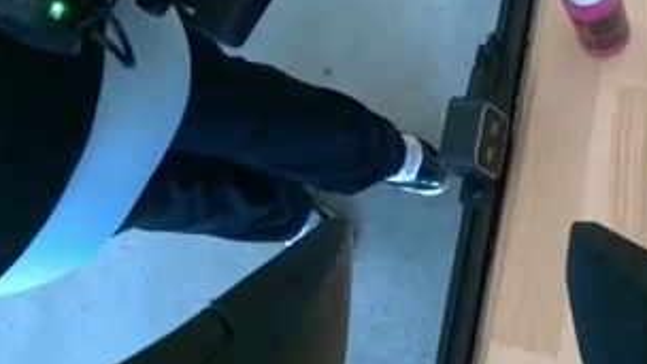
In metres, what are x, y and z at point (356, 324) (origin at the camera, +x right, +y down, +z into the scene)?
(0.071, 0.284, 1.414)

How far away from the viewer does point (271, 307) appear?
7.7cm

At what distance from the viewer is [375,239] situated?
1429 millimetres

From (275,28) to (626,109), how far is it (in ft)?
4.242

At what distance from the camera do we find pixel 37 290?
184.7 centimetres

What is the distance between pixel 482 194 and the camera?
1.510ft

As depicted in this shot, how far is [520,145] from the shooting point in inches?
18.28

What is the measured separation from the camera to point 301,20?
1618 millimetres

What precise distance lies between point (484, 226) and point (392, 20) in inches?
43.73

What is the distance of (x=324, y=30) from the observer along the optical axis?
158.1 centimetres

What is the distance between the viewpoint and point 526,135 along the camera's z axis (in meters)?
0.463

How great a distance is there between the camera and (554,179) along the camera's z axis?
0.448m

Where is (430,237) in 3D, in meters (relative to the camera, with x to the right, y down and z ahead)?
(0.216, 0.109, 1.371)

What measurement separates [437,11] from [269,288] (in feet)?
4.741

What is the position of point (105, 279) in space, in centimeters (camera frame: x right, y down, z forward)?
(-51.6, 23.1, 174.7)

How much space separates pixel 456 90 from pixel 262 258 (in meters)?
0.554

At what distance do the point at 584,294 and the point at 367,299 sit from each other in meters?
1.335
